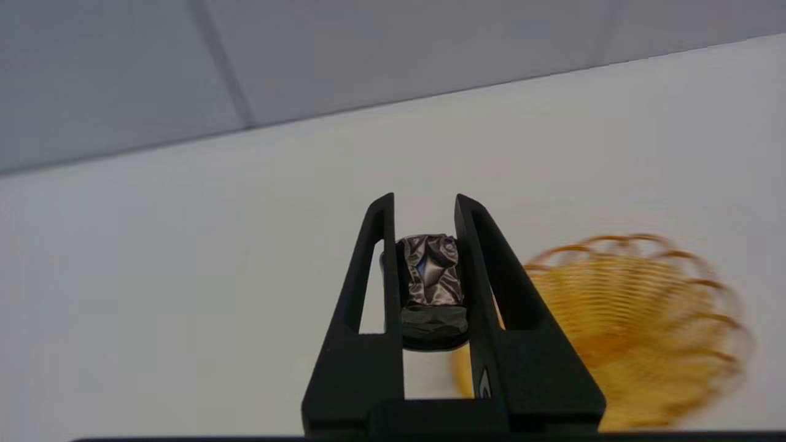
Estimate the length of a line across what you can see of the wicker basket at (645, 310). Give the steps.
Actual size ≈ 11.7 cm
Edge pixels: (608, 236), (691, 411)
Apparent size = √((691 − 608)² + (411 − 236)²) = 194 px
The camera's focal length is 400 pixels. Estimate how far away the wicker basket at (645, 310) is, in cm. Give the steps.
Depth = focal length × actual size ÷ apparent size = 400 × 11.7 ÷ 194 = 24.1 cm
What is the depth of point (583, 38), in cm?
44.4
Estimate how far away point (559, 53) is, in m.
0.452
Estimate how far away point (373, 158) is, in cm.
41.4
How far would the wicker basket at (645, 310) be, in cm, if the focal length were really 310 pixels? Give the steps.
Depth = focal length × actual size ÷ apparent size = 310 × 11.7 ÷ 194 = 18.7 cm
